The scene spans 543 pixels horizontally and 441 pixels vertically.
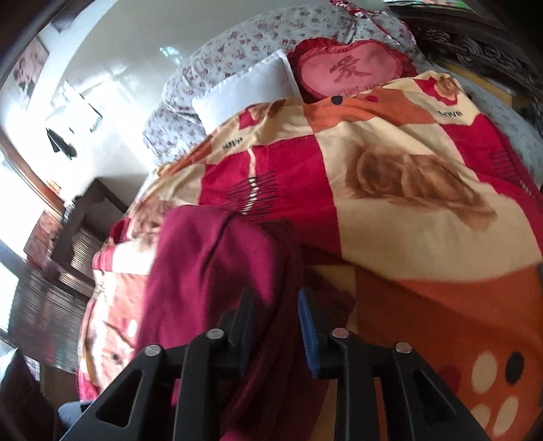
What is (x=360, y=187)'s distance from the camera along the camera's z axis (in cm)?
25.1

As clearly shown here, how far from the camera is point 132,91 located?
2.662 feet

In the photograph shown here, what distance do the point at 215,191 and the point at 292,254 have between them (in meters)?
0.29

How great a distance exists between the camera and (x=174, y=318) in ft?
0.54

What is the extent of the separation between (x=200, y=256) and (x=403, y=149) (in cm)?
31.1

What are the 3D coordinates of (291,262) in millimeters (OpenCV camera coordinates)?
(14, 17, 161)

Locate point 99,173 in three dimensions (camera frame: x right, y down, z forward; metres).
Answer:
(-1.506, -0.587, 1.279)

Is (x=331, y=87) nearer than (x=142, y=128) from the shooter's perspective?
Yes

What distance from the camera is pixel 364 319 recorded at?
0.556 ft

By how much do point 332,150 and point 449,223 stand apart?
0.651 feet

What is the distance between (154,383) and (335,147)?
33.3 centimetres

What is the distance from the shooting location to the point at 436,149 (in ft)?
0.73

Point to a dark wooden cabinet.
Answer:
(68, 244)

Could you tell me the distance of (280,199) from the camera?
12.16 inches

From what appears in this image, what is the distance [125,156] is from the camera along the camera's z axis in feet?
3.94

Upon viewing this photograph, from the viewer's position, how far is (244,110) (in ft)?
1.57

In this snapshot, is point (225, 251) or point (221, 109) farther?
point (221, 109)

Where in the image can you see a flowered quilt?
(238,44)

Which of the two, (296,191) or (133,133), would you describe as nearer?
(296,191)
